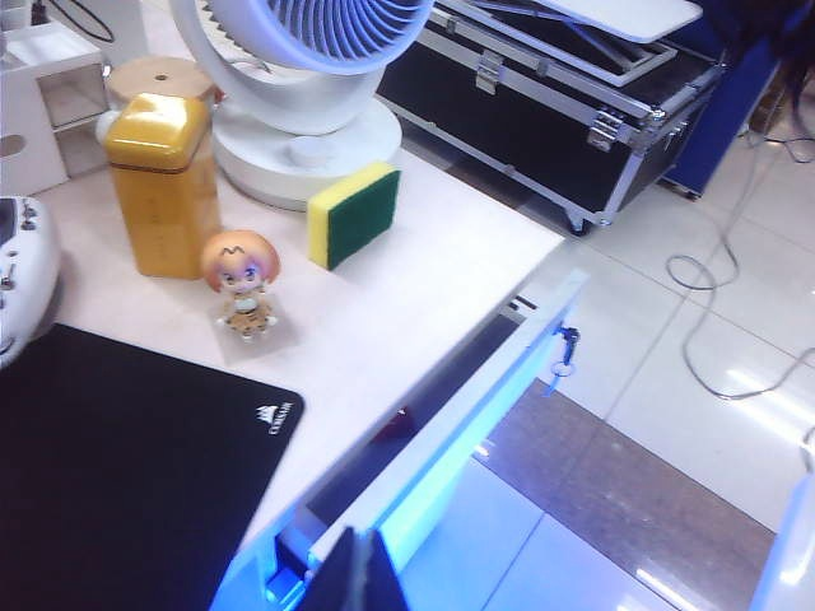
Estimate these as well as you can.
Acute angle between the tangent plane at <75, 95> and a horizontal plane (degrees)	88
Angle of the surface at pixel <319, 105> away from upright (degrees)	57
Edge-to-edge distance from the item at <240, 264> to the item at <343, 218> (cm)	7.9
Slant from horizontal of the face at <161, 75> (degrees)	1
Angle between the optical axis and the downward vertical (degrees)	44
